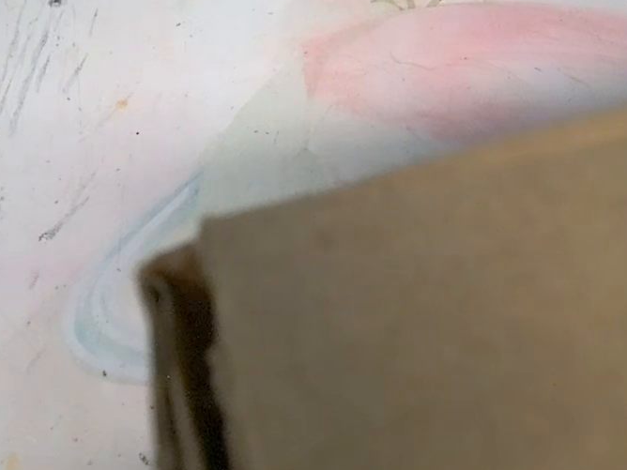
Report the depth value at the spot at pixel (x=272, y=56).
Estimated at 268 millimetres.
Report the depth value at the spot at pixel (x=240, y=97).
Estimated at 256 millimetres.
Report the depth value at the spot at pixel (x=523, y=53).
Estimated at 259 millimetres.
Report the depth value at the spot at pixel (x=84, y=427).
Estimated at 184 millimetres.
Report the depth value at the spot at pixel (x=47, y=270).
Estimated at 215 millimetres.
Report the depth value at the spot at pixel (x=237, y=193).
Estimated at 229 millimetres.
